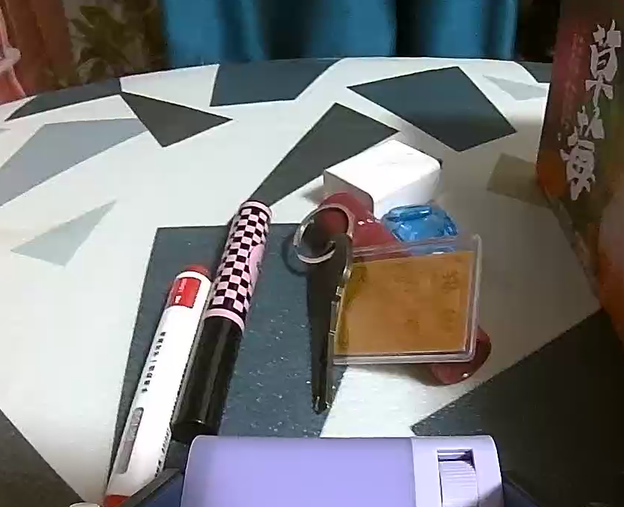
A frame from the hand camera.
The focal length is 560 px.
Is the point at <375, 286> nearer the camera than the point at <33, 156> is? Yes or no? Yes
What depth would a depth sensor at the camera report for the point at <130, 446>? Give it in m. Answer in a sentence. The camera's distance to the point at <130, 446> comes out to 0.162 m.
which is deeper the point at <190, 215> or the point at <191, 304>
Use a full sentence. Of the pair the point at <190, 215> and the point at <191, 304>, the one farther out is the point at <190, 215>.
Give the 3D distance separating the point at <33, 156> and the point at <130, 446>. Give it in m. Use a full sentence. The point at <33, 156> and the point at <130, 446> sit about 0.279 m from each other.
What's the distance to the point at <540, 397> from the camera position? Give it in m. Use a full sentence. From where the picture was taken, the point at <540, 397> is about 0.185 m away.
